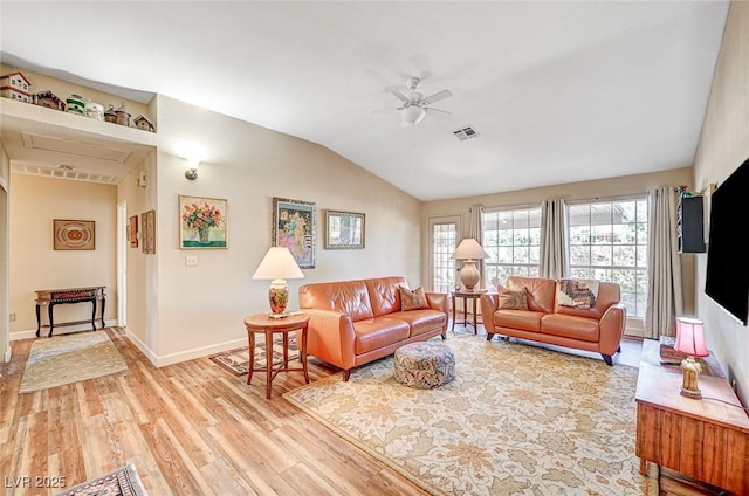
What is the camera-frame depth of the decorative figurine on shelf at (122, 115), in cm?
343.0
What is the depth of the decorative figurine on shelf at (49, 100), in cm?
299.4
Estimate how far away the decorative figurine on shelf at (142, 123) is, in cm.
357.1
